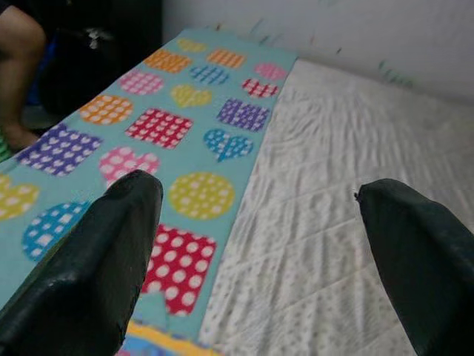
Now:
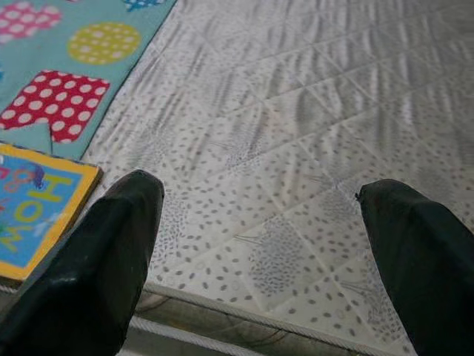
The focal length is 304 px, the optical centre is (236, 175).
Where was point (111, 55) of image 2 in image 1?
[211, 210]
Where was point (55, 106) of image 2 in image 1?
[166, 267]
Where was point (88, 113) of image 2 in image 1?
[199, 278]
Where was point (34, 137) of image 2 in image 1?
[150, 308]
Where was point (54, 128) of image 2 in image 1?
[168, 296]
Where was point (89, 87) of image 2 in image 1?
[196, 245]
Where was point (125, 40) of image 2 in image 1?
[221, 193]
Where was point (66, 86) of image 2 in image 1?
[173, 243]
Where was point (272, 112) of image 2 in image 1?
[373, 284]
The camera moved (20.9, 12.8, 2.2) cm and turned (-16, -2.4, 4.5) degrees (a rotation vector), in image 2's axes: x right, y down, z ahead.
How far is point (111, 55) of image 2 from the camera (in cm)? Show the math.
Same point in image 1: (211, 210)
Lens distortion: small
Without the rotation = (211, 210) rotated by (16, 2.4, -4.5) degrees = (223, 126)
Disparity in x = 223 - 111 = 112 px
Pixels from centre = 223 - 236 = -13 px
Depth = (focal length × move right - pixels from centre × move ahead) / disparity = (304 × 20.9 - (-13) × 2.2) / 112 = (6353.6 - (-28.6)) / 112 = 6382.2 / 112 = 57.0 cm
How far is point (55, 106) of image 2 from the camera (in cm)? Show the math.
Same point in image 1: (166, 267)
Lens distortion: small
Without the rotation = (166, 267) rotated by (16, 2.4, -4.5) degrees = (186, 184)
Disparity in x = 186 - 55 = 131 px
Pixels from centre = 186 - 236 = -50 px
Depth = (focal length × move right - pixels from centre × move ahead) / disparity = (304 × 20.9 - (-50) × 2.2) / 131 = (6353.6 - (-110)) / 131 = 6463.6 / 131 = 49.3 cm
